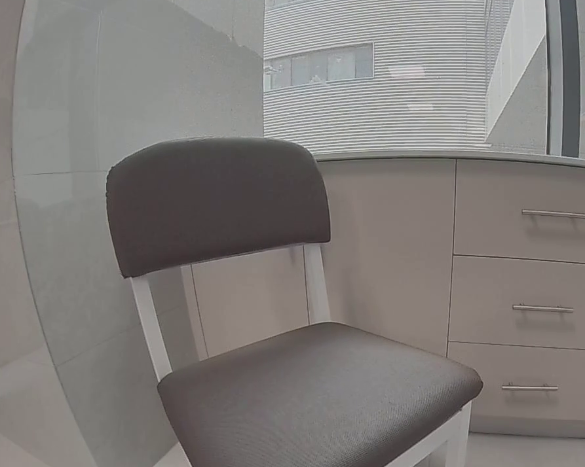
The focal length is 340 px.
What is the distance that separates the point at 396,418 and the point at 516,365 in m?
0.59

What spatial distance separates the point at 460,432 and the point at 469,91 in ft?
3.96

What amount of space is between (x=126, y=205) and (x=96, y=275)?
1.296 feet

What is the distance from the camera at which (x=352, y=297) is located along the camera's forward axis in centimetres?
85.4

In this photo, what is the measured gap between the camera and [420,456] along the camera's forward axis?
33.6 centimetres

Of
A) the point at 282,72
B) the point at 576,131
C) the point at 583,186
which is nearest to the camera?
the point at 583,186

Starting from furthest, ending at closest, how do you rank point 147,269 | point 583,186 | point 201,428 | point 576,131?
point 576,131
point 583,186
point 147,269
point 201,428

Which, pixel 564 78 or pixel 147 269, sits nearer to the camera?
pixel 147 269

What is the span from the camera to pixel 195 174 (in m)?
0.57

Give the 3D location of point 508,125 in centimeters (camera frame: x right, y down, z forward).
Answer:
(75.7, -44.6, 110.4)

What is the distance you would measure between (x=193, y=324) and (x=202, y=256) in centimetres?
57.9

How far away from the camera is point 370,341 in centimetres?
54.3

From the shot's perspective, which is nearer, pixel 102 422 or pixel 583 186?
pixel 583 186

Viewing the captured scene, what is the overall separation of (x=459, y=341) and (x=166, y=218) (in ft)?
2.29

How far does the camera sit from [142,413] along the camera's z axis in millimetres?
860

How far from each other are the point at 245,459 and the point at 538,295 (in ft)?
2.39

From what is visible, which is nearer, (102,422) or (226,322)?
(102,422)

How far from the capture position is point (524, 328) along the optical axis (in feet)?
2.19

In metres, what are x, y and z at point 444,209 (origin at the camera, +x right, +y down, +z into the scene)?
(0.339, -0.066, 0.735)

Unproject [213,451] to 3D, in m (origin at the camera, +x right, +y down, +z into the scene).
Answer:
(-0.094, 0.216, 0.309)

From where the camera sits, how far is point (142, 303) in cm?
54.6

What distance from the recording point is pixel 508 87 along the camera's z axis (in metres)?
1.09

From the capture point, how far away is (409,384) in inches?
15.11
